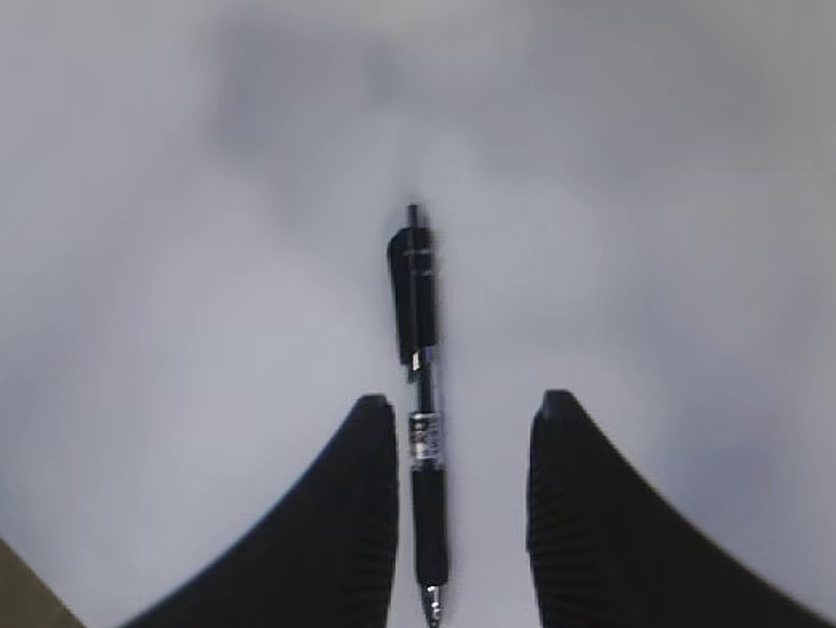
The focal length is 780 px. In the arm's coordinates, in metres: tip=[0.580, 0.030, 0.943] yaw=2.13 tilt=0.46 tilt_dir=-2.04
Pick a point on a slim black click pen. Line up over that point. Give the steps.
Slim black click pen: at (417, 428)
Going straight down, the gripper lands at: (558, 305)
Error right in the image ~ -0.048 m
Error up in the image ~ -0.042 m
Image right, in the arm's axes = (cos(yaw), sin(yaw)) = (cos(2.13), sin(2.13)) = (-0.531, 0.848)
Image up, in the arm's axes = (-sin(yaw), cos(yaw)) = (-0.848, -0.531)
Move = error right * image right + error up * image up = -0.048 * (-0.531, 0.848) + (-0.042) * (-0.848, -0.531) = (0.061, -0.018) m
Goal = tip + move = (0.580, 0.030) + (0.061, -0.018) = (0.641, 0.012) m
Distance to move = sqrt(0.061**2 + (-0.018)**2) = 0.064 m
Lined up already (within 0.02 m)? 0.064 >= 0.02, so no
